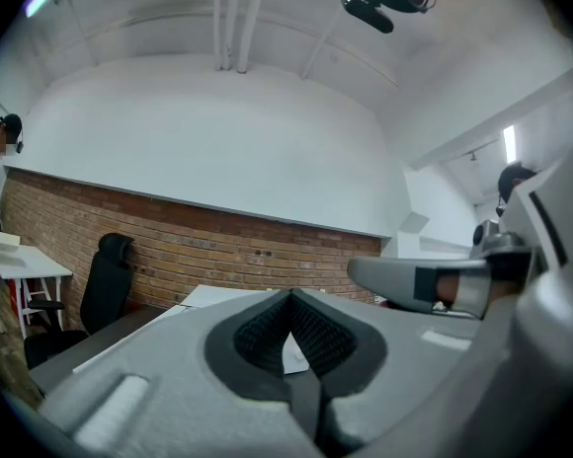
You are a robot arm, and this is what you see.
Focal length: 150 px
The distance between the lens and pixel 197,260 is 85.1 centimetres.
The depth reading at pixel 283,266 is 100.6 centimetres.
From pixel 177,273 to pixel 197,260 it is 15.7 centimetres.
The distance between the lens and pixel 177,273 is 79.9 centimetres.
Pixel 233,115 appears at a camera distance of 89.4 centimetres.
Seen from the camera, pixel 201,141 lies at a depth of 80.5 centimetres.
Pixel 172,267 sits 79.5 centimetres from the camera.
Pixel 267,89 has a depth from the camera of 102.0 centimetres.
